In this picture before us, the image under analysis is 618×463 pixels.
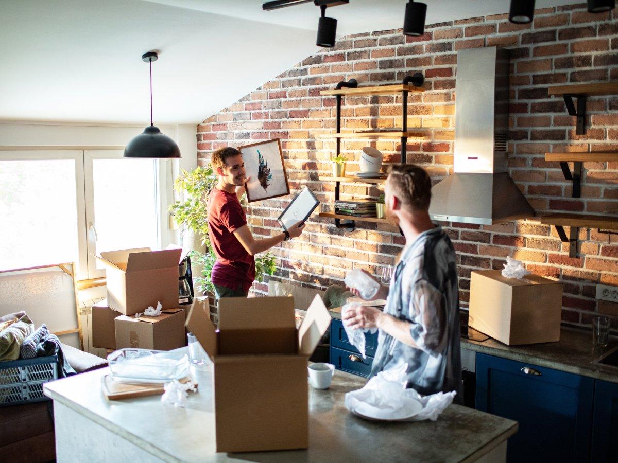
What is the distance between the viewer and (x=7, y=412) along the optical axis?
3.36 metres

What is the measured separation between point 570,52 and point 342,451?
241 cm

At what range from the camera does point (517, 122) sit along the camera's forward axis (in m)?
3.36

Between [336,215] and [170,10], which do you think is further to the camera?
[336,215]

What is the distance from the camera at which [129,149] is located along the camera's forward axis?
3582 mm

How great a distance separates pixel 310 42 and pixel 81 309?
257 cm

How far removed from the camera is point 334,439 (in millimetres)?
1804

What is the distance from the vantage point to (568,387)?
2.74 metres

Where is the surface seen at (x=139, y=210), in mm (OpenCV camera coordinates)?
(-1429, -176, 5211)

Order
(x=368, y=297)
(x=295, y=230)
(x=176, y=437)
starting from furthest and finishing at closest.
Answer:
(x=295, y=230), (x=368, y=297), (x=176, y=437)

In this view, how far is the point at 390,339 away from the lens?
219cm

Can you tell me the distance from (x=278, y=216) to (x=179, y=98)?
1.18 m

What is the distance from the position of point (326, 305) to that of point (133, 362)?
186 centimetres

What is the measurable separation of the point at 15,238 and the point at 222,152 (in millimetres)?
1817

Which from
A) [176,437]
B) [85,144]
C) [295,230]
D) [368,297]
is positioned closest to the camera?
[176,437]

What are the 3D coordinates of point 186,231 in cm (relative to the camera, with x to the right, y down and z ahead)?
(-99, 0, 502)

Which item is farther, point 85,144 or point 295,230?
point 85,144

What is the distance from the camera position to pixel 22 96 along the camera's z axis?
387 centimetres

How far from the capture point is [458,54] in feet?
11.0

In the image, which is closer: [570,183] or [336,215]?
[570,183]

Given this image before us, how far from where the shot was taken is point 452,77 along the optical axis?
359 cm

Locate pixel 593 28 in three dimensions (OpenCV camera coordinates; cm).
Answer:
(140, -100, 304)

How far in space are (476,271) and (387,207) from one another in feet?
3.99
